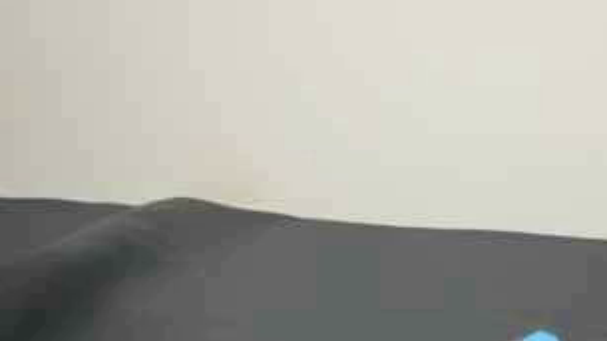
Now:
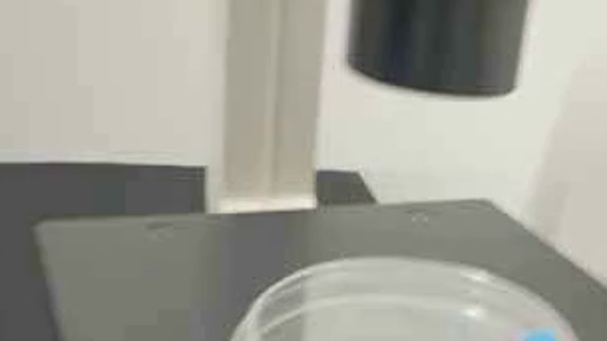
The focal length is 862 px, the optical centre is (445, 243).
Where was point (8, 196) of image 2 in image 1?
[466, 248]
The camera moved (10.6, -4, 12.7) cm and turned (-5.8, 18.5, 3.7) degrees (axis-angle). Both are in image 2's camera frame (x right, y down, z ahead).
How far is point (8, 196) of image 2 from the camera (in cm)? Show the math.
Match in image 1: (466, 248)
Lens distortion: too large to triangulate
Depth ≈ 78.3 cm
